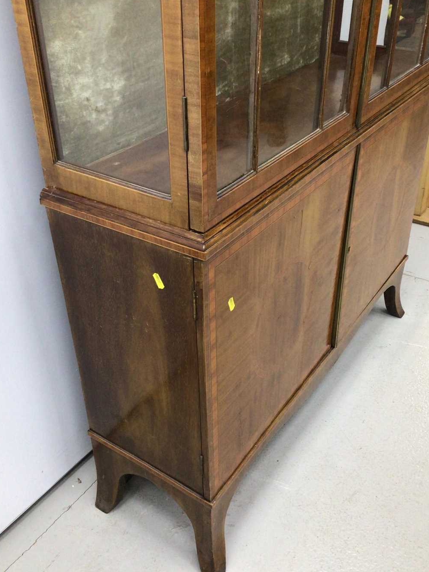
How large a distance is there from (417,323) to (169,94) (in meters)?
1.55

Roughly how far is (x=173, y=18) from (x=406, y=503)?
1.26m

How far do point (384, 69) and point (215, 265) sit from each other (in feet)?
2.45

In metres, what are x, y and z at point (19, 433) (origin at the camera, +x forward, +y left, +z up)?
(1.35, 0.44, -0.33)

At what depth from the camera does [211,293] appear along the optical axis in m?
0.96

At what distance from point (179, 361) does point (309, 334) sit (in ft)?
1.65

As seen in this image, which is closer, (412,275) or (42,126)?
(42,126)

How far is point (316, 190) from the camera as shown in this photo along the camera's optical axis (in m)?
1.22

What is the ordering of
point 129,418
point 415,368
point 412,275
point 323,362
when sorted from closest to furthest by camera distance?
point 129,418, point 323,362, point 415,368, point 412,275

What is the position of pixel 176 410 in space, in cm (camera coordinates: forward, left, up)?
(114, 7, -24)

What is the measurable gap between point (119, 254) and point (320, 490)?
34.5 inches

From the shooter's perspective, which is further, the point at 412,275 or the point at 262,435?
the point at 412,275

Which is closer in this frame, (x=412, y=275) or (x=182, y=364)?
(x=182, y=364)

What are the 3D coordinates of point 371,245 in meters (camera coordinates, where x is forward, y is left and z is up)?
(1.67, -0.44, 0.11)

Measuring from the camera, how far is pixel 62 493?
59.6 inches

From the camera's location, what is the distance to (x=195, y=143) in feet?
2.74

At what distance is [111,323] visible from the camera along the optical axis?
1140mm

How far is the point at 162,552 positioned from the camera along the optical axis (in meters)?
1.38

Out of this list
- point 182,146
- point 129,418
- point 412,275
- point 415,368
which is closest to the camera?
point 182,146

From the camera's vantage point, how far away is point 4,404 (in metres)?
1.28

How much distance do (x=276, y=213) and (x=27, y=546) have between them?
0.98m

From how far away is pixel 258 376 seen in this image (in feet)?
4.09

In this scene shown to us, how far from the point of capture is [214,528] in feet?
4.08
